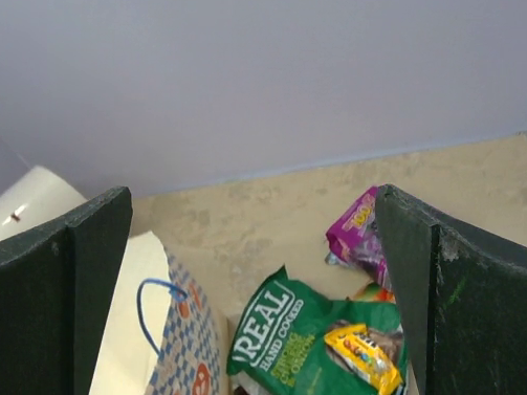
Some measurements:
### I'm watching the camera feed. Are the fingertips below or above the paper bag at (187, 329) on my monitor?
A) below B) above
B

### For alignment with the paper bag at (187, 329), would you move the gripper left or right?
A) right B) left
B

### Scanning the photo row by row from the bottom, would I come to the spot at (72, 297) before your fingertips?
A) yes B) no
A

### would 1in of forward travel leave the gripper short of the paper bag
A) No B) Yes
B

